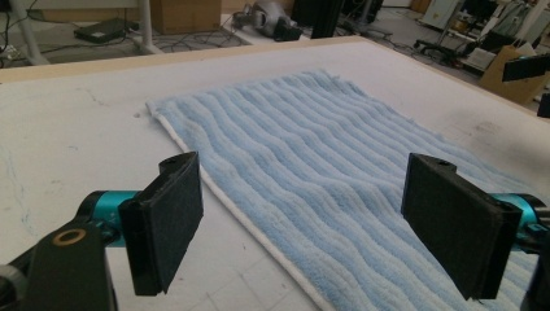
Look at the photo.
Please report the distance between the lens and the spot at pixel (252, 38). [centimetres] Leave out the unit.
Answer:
234.6
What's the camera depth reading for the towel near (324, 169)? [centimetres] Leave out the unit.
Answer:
24.1
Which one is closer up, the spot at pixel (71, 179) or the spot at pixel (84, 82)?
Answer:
spot at pixel (71, 179)
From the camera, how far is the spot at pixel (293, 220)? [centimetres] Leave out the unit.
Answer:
19.1
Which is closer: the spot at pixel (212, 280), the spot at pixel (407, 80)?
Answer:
spot at pixel (212, 280)
